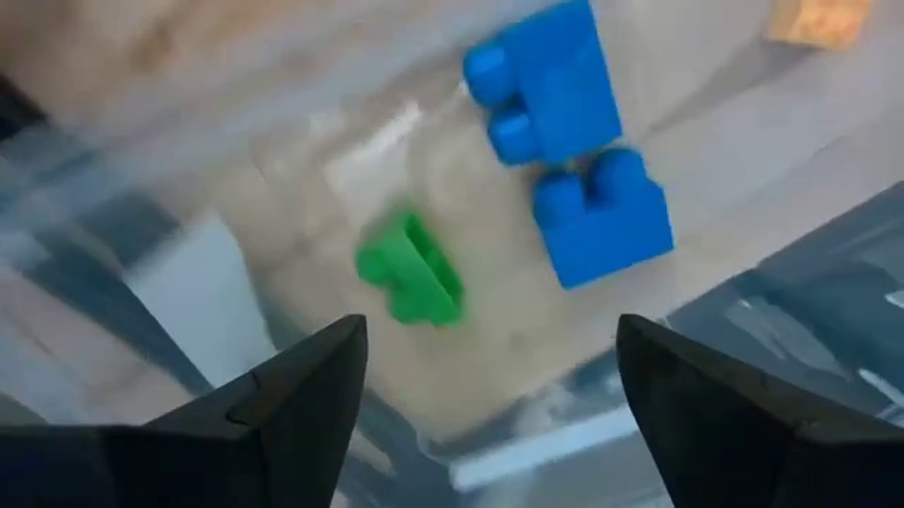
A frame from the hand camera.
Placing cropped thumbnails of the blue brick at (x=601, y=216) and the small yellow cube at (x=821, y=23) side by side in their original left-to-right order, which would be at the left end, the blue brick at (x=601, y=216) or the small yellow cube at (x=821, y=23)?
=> the blue brick
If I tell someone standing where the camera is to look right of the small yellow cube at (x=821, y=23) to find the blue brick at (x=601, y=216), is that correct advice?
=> no
